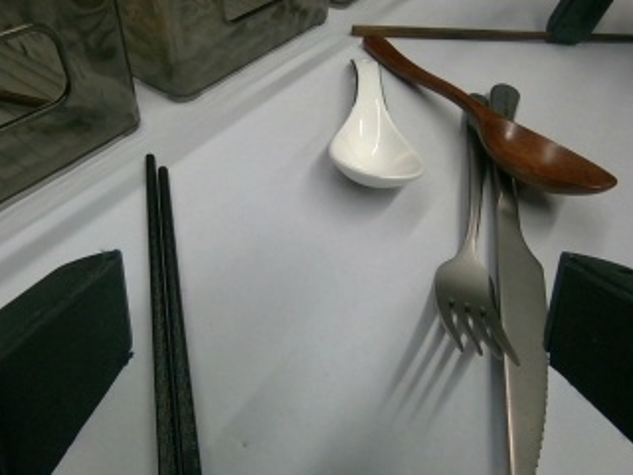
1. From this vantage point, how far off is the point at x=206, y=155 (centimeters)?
20.4 cm
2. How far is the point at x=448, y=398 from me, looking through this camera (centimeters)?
13.7 cm
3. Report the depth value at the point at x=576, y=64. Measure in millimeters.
309 mm
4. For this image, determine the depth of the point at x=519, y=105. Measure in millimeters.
264 mm
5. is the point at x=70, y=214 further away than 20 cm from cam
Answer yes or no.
no
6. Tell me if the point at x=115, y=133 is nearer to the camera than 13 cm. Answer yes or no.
no
